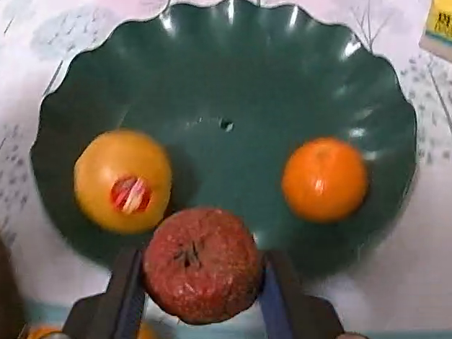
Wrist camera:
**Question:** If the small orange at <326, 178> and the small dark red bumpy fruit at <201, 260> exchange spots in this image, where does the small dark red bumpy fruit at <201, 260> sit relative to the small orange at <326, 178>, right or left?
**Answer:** right

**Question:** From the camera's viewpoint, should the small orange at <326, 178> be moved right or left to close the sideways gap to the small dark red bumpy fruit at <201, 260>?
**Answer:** left

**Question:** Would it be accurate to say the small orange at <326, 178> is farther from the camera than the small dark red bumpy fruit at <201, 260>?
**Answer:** yes

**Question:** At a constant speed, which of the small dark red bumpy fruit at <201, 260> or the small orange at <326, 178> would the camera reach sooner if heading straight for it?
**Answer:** the small dark red bumpy fruit

